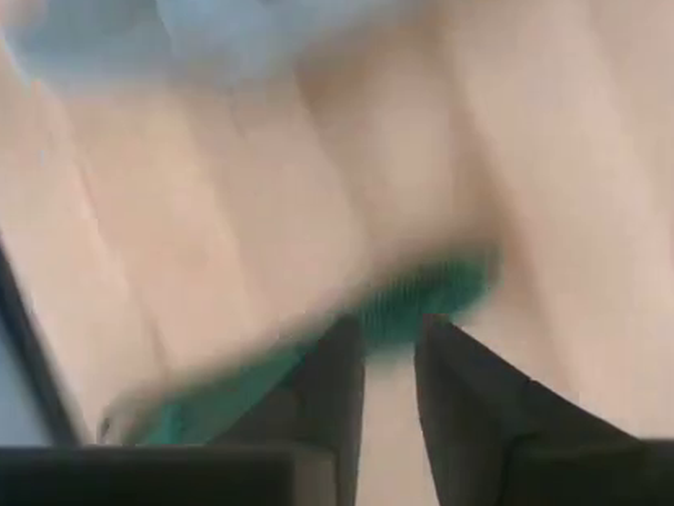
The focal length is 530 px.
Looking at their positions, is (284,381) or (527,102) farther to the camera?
(527,102)

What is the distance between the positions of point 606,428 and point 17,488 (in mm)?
60

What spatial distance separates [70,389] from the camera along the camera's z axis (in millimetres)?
236

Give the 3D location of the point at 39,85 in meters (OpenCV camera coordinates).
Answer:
(-0.123, -0.069, 0.216)

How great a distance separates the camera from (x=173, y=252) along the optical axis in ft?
0.691

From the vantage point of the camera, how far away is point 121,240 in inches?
8.52

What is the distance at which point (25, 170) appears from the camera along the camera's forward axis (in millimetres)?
224

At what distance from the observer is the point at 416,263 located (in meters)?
0.185

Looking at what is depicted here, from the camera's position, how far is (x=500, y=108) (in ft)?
0.566

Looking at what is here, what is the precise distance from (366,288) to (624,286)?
8.7 cm

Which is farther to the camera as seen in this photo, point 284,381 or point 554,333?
point 554,333

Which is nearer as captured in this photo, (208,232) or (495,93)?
(495,93)

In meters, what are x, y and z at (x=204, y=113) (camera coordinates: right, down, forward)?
(-0.050, -0.053, 0.198)

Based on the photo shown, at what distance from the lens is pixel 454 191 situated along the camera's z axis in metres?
0.180

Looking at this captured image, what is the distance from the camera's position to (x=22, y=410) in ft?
0.804

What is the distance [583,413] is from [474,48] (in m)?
0.138

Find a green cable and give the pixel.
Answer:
[425,301]

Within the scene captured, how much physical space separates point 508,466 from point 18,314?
240mm
